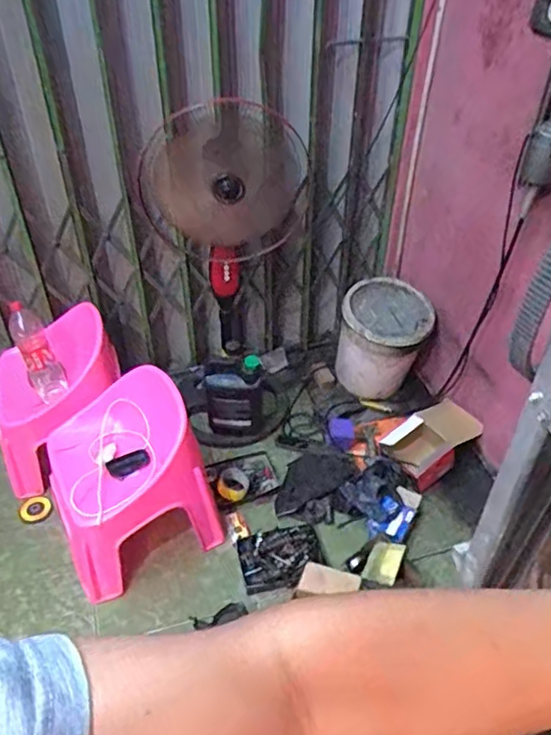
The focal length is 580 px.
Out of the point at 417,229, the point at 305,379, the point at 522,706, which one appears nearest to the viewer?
the point at 522,706

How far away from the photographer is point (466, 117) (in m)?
1.544

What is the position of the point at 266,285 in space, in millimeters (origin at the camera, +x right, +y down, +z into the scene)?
(-31, -269, 1912)

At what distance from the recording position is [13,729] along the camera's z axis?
0.218 metres

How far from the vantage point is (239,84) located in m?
1.361

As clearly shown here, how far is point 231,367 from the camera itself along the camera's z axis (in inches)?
67.47

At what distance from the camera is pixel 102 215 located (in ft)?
5.442

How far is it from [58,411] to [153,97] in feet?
2.881

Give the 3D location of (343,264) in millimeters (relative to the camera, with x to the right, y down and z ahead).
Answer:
(234, -356, 2012)

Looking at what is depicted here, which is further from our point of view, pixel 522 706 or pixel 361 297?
pixel 361 297

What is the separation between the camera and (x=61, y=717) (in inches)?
8.94

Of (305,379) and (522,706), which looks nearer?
(522,706)

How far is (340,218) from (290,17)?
598mm

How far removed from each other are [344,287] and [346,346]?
1.179ft

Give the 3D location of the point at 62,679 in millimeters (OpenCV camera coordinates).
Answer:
(-88, 129, 241)

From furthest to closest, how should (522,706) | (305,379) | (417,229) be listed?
(305,379) > (417,229) > (522,706)

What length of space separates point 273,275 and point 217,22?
29.70 inches

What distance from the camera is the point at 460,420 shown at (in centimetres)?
170.4

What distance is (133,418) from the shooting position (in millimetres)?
1564

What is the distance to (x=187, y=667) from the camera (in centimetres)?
26.0

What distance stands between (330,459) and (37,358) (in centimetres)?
88.5

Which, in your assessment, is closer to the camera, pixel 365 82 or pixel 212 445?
pixel 365 82

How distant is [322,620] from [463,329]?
5.522 feet
